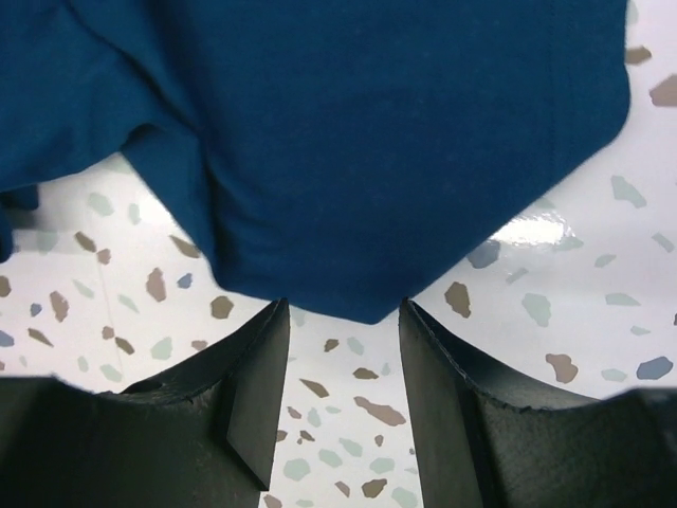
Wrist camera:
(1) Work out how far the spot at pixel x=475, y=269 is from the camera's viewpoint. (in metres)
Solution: About 0.195 m.
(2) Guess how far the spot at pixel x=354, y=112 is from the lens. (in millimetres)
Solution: I'd estimate 174 mm.
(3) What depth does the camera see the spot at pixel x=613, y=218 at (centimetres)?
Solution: It's roughly 17.6 cm from the lens.
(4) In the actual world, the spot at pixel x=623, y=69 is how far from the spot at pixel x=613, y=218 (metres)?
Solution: Around 0.059 m.
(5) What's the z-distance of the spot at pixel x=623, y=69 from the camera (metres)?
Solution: That's 0.154 m.
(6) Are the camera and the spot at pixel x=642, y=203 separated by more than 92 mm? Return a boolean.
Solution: True
